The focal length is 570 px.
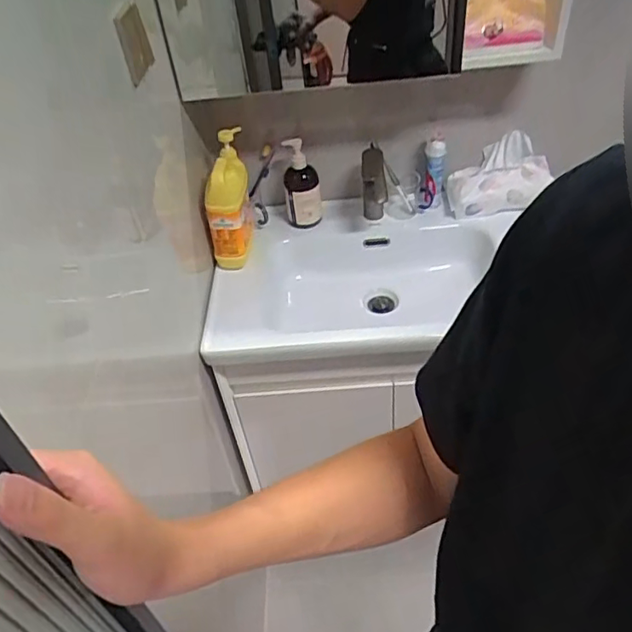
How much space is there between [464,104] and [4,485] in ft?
3.818

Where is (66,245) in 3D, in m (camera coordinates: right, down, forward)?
(-0.537, -0.151, 1.221)

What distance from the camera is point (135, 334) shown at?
1327mm

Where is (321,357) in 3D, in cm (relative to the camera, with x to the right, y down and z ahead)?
(1.0, 7.6, 104.4)

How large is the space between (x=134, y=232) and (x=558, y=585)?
44.38 inches

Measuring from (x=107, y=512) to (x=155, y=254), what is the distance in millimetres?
960

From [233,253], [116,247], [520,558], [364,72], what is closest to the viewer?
[520,558]

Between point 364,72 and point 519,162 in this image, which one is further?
point 519,162

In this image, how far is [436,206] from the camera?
1.287m

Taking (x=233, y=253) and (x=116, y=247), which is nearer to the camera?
(x=233, y=253)

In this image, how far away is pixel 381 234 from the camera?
4.157ft

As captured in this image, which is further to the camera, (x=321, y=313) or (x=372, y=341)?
(x=321, y=313)

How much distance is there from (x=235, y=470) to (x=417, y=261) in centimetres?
66.0

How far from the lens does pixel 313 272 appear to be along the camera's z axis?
1.247 m

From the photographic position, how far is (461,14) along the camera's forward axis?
209.0 cm

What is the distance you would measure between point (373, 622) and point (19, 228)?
122.1cm

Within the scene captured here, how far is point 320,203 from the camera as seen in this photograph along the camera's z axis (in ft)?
4.197

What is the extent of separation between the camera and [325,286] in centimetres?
124.7

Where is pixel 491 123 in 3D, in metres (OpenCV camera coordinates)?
(0.379, -0.417, 1.227)

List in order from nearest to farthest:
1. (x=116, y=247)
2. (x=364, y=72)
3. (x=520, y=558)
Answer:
(x=520, y=558) < (x=364, y=72) < (x=116, y=247)

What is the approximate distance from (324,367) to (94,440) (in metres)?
0.539

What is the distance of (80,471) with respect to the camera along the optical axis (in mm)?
305

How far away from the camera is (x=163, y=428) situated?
1.236 meters
